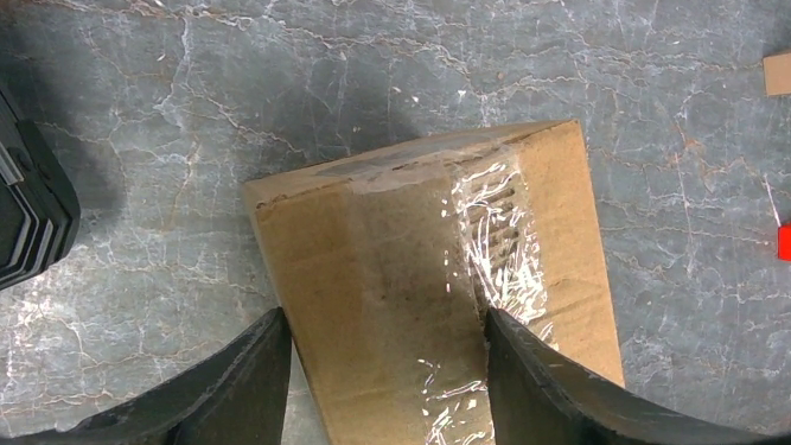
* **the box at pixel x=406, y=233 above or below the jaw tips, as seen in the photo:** above
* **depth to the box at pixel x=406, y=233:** 133 mm
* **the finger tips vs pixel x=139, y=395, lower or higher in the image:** higher
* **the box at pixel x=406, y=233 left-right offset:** 5 mm to the right
